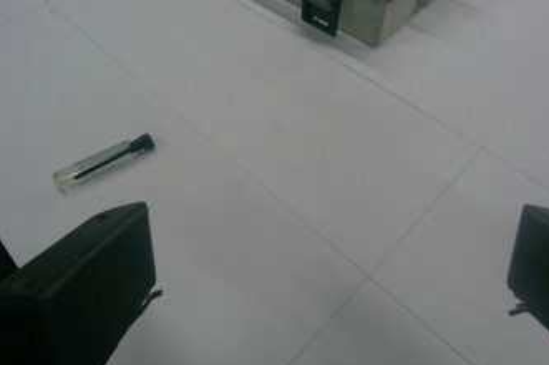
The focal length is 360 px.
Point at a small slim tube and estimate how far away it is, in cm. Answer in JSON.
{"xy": [125, 153], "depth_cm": 19.0}
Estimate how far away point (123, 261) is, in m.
0.077
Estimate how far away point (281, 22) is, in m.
0.242
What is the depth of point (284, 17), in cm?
24.5
